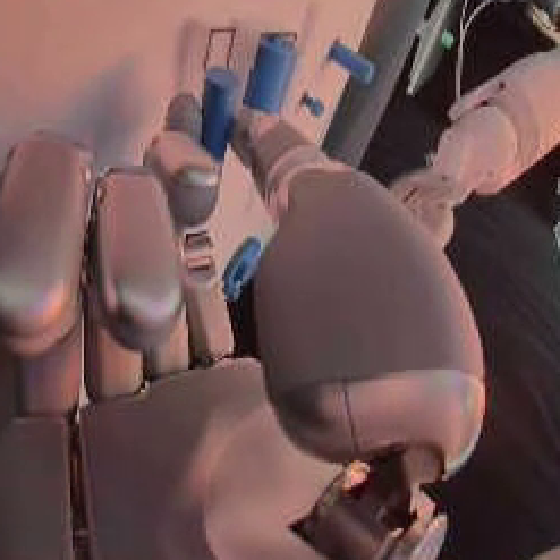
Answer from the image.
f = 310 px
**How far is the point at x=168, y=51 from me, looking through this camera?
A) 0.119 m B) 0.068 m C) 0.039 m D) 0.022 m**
A) 0.119 m

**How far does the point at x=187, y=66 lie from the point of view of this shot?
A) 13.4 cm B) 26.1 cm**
A) 13.4 cm

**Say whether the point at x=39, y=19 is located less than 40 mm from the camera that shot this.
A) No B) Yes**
A) No

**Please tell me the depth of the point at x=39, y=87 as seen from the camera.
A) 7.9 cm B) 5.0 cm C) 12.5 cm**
A) 7.9 cm

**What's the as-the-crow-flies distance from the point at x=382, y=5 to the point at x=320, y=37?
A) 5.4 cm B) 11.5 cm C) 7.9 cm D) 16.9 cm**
D) 16.9 cm

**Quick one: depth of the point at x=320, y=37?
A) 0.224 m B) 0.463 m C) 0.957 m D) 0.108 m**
A) 0.224 m

